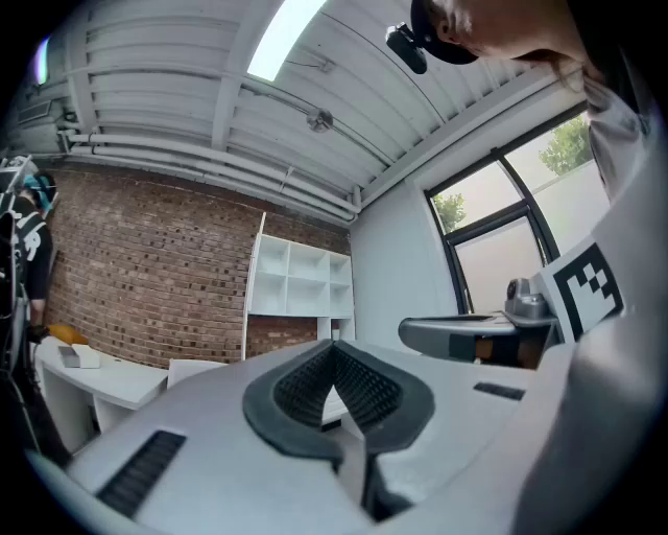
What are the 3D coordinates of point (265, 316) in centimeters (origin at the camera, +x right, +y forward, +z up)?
(-64.1, 137.5, -47.4)

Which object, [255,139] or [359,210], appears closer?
[255,139]

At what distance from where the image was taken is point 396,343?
1501 mm

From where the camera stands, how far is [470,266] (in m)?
1.322

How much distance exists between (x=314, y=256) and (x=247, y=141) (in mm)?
1509

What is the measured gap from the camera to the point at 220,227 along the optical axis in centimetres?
135.2

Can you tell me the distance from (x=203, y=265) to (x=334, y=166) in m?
1.817

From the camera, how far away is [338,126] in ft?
4.259

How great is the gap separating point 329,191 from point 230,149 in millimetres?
1388

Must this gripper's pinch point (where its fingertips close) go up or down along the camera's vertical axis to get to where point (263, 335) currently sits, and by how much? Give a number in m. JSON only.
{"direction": "down", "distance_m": 0.592}

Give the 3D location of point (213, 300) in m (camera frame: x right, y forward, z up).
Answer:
(-1.034, 1.145, -0.299)

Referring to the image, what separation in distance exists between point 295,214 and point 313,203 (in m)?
0.303

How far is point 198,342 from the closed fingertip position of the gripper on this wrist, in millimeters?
1510

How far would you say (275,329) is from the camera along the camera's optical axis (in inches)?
54.59

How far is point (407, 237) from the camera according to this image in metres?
1.616

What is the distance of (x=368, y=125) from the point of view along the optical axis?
4.238ft

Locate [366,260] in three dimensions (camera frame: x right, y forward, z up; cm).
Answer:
(44.1, 207.0, 6.7)

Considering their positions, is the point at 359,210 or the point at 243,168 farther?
the point at 359,210

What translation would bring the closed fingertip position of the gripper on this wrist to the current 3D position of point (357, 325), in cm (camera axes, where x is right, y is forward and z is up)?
(30.6, 189.6, -74.3)

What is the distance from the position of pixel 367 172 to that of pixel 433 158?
0.839m

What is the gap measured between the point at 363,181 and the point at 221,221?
6.032ft

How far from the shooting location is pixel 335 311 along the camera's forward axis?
162.5 centimetres

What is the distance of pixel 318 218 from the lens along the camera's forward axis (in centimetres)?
219.1

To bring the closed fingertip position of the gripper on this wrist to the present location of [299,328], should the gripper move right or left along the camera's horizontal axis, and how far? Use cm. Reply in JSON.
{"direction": "left", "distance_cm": 36.4}
